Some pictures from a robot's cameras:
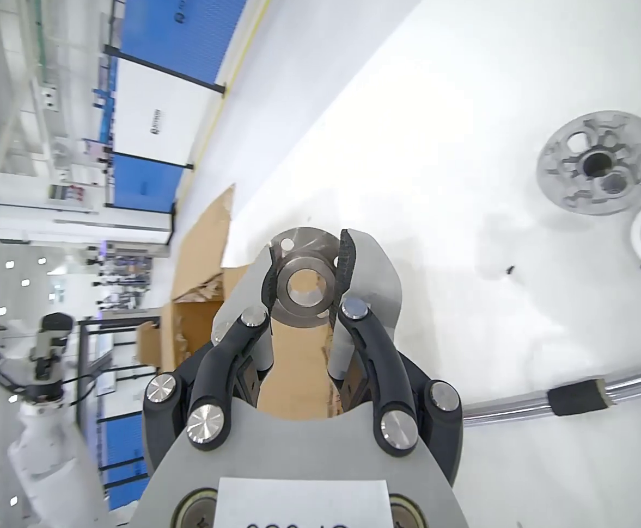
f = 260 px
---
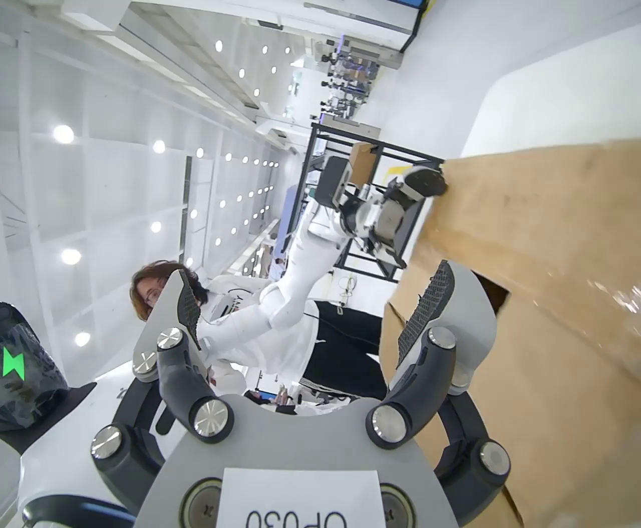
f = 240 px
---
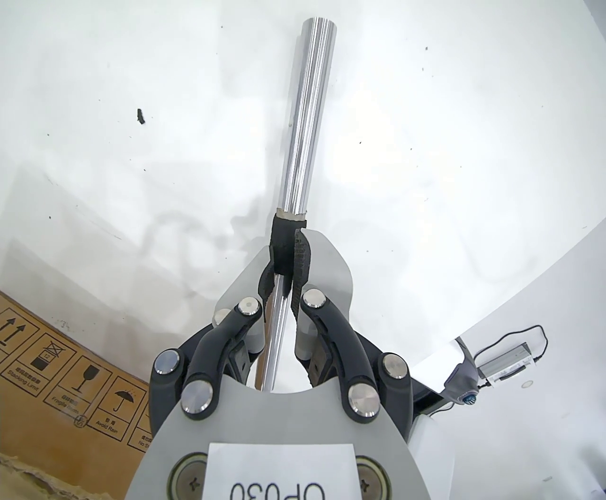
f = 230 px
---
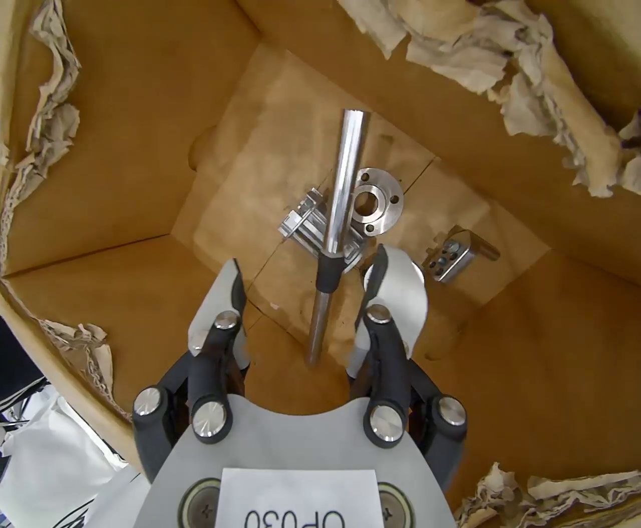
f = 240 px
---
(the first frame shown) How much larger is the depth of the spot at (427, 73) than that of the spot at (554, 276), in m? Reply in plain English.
Around 0.080 metres deeper.

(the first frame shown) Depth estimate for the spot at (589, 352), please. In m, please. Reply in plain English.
About 0.176 metres.

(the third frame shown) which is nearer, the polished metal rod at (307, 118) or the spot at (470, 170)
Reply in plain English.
Going with the polished metal rod at (307, 118).

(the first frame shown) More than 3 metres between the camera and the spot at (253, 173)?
no

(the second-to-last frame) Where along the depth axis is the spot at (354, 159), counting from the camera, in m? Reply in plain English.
The camera is 0.132 metres from the spot at (354, 159).

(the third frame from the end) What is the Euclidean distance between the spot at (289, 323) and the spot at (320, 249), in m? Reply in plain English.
Looks like 0.243 metres.

